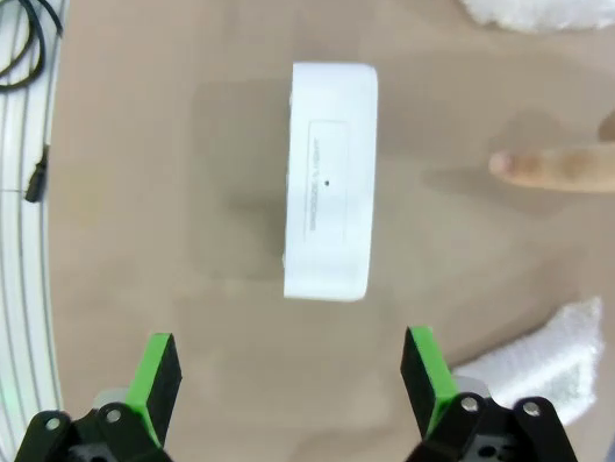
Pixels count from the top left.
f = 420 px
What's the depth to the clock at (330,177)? 22.3cm.
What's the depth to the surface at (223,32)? 27.2cm.
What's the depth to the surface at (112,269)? 28.8cm.
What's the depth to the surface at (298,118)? 21.9cm.
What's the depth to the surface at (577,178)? 15.4cm.
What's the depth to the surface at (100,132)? 27.3cm.
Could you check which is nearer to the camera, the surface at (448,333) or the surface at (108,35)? The surface at (108,35).
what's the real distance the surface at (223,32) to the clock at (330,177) 14.1cm.
